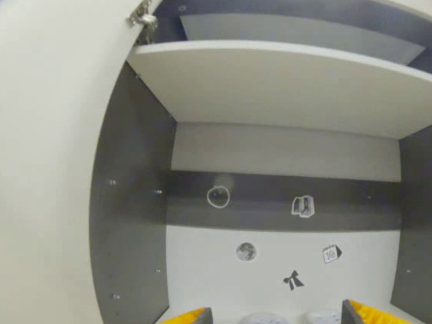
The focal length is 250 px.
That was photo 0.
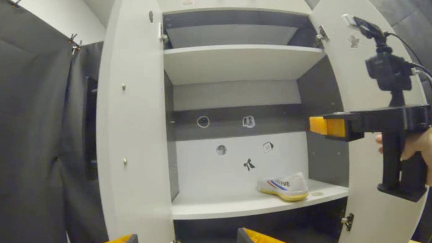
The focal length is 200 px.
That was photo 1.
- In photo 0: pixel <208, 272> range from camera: 433 mm
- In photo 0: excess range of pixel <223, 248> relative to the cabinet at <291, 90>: 112 mm
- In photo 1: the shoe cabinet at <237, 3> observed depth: 528 mm
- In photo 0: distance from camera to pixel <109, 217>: 267 mm
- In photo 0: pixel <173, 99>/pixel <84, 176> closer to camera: Pixel <84, 176>
